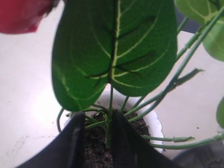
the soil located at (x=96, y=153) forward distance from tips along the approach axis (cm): 10.1
